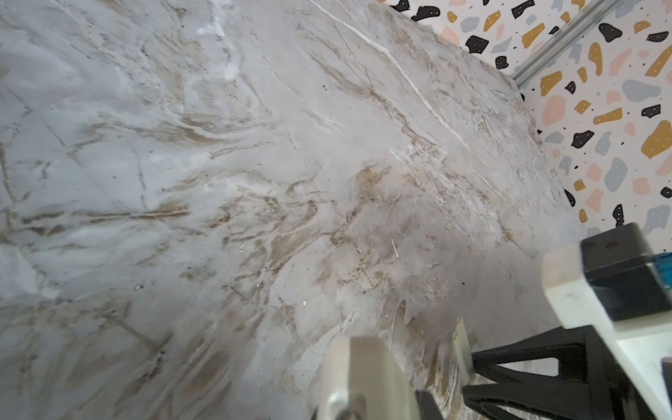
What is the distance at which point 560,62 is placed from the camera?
69.8 centimetres

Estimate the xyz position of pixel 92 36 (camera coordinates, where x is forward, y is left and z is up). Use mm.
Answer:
(262, 171, 114)

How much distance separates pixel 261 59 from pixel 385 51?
21.0 cm

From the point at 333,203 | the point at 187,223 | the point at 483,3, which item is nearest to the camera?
the point at 187,223

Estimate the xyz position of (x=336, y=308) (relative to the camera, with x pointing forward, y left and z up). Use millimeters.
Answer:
(258, -2, -73)

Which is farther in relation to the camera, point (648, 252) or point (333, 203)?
point (333, 203)

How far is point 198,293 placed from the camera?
0.217 metres

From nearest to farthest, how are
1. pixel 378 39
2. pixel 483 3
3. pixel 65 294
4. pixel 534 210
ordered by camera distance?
pixel 65 294 < pixel 378 39 < pixel 534 210 < pixel 483 3

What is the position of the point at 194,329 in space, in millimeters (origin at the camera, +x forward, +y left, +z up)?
(207, 84, -68)

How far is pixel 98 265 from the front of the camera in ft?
0.655

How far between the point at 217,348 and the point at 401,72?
0.410 m

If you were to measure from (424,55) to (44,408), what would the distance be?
1.852ft

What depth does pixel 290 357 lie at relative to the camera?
0.225 meters

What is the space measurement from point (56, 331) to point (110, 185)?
3.27 inches

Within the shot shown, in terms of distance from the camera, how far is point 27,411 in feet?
0.531

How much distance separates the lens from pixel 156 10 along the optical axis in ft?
0.984

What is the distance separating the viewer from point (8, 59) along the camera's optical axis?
0.747 ft

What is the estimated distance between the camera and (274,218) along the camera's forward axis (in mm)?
267

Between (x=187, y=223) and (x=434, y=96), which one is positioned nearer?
(x=187, y=223)

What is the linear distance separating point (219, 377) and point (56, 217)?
12.3cm

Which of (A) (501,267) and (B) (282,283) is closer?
(B) (282,283)

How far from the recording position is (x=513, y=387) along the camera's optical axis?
193 mm

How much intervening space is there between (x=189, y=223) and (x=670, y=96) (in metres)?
0.786
